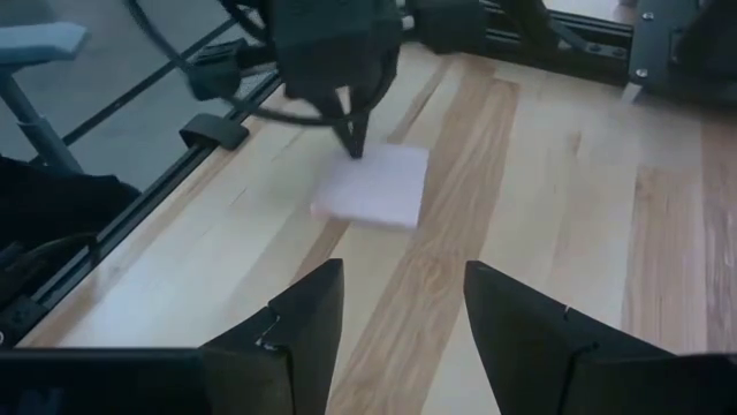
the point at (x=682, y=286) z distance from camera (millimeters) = 226
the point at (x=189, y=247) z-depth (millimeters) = 257
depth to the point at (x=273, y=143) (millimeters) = 316
